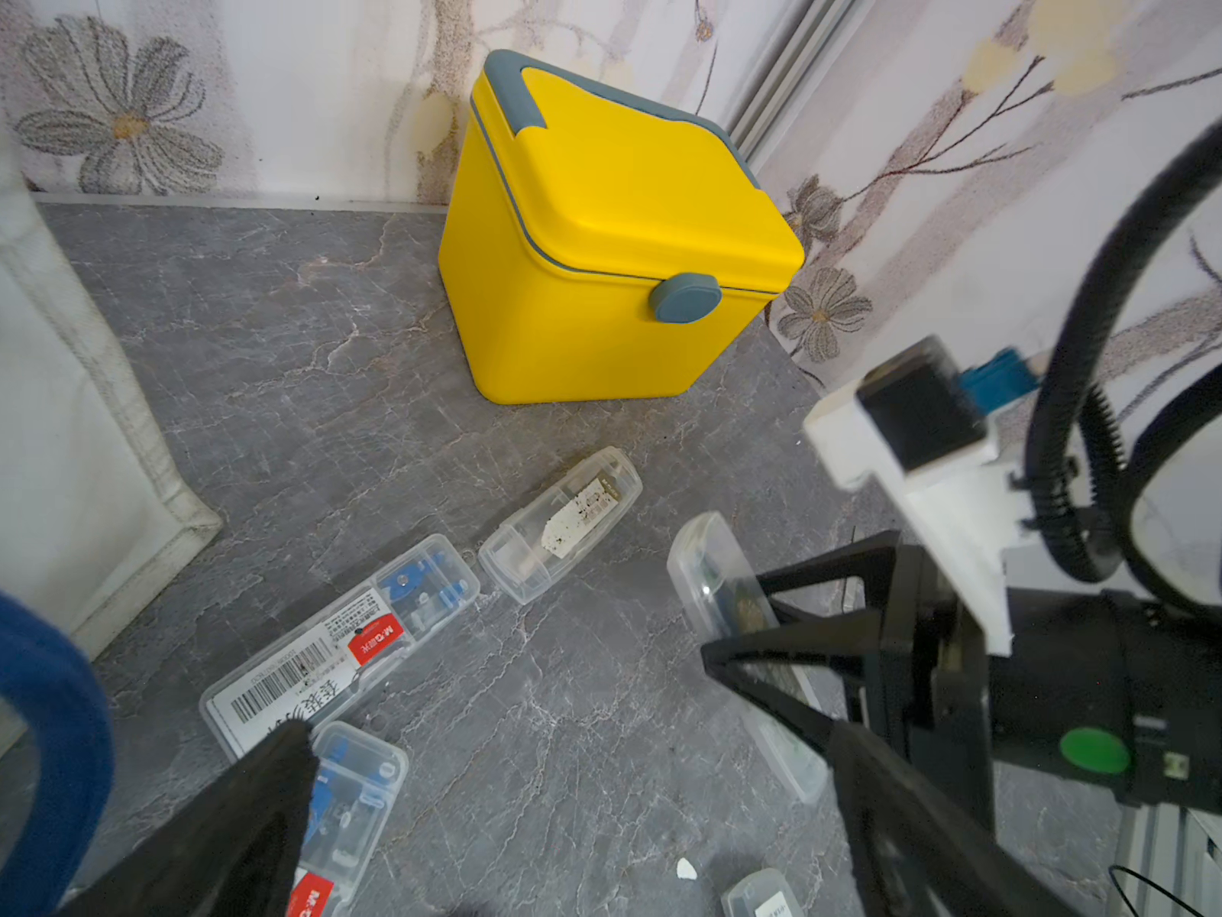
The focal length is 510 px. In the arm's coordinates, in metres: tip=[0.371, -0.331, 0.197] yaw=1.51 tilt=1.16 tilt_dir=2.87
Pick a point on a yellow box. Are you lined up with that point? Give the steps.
Yellow box: pixel (618, 250)
Where the gripper would land if lowered vertically: (397, 813)
Error right in the image ≈ 0.043 m
Error up in the image ≈ 0.225 m
Image right, in the arm's axes = (cos(yaw), sin(yaw)) = (cos(1.51), sin(1.51)) = (0.061, 0.998)
Image up, in the arm's axes = (-sin(yaw), cos(yaw)) = (-0.998, 0.061)
Move = error right × image right + error up × image up = 0.043 × (0.061, 0.998) + 0.225 × (-0.998, 0.061) = (-0.222, 0.057) m
Goal = tip + move = (0.371, -0.331) + (-0.222, 0.057) = (0.149, -0.274) m
Length of the move = √((-0.222)² + 0.057²) = 0.229 m
Lined up (within 0.02 m)? 0.229 ≥ 0.02, so no
